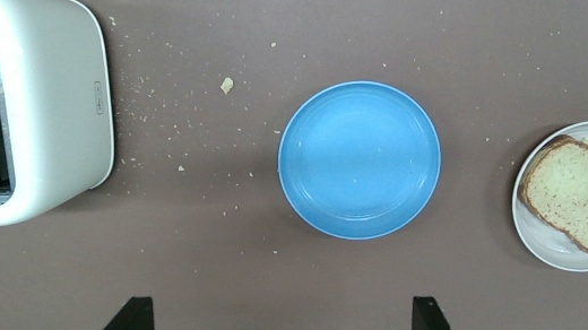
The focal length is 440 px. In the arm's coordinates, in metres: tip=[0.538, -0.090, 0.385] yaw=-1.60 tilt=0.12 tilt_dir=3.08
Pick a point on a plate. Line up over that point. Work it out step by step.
Plate: at (360, 158)
Going straight down, the gripper lands at: (305, 127)
Gap right in the image ≈ 0.068 m
Gap up in the image ≈ -0.042 m
Image right, in the arm's axes = (cos(yaw), sin(yaw)) = (cos(-1.60), sin(-1.60)) = (-0.029, -1.000)
Image up, in the arm's axes = (-sin(yaw), cos(yaw)) = (1.000, -0.029)
Move = gap right × image right + gap up × image up = 0.068 × (-0.029, -1.000) + (-0.042) × (1.000, -0.029) = (-0.044, -0.067) m
Goal = tip + move = (0.538, -0.090) + (-0.044, -0.067) = (0.494, -0.157) m
Distance to move = √((-0.044)² + (-0.067)²) = 0.080 m
Lined up before moving (within 0.02 m)? 0.080 ≥ 0.02, so no
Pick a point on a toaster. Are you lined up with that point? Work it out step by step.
Toaster: at (31, 140)
Going straight down, the gripper lands at: (305, 127)
Gap right in the image ≈ -0.241 m
Gap up in the image ≈ 0.018 m (as if seen from straight overhead; perspective puts the point's pixel below the landing spot)
Image right, in the arm's axes = (cos(yaw), sin(yaw)) = (cos(-1.60), sin(-1.60)) = (-0.029, -1.000)
Image up, in the arm's axes = (-sin(yaw), cos(yaw)) = (1.000, -0.029)
Move = gap right × image right + gap up × image up = -0.241 × (-0.029, -1.000) + 0.018 × (1.000, -0.029) = (0.025, 0.240) m
Goal = tip + move = (0.538, -0.090) + (0.025, 0.240) = (0.563, 0.150) m
Distance to move = √(0.025² + 0.240²) = 0.241 m
Lined up (within 0.02 m)? 0.241 ≥ 0.02, so no
